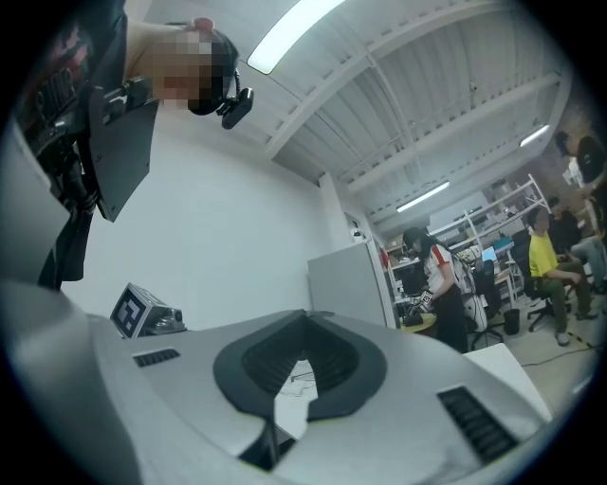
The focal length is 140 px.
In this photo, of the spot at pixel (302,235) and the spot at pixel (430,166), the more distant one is the spot at pixel (430,166).
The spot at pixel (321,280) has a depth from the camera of one hundred five centimetres.
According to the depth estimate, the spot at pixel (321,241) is one hundred sixty-two centimetres from the camera.
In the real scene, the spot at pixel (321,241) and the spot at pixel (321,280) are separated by sixty-five centimetres, point to point.
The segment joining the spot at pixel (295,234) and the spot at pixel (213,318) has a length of ninety-six centimetres.
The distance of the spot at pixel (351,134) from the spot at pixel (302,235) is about one hundred forty-five centimetres.
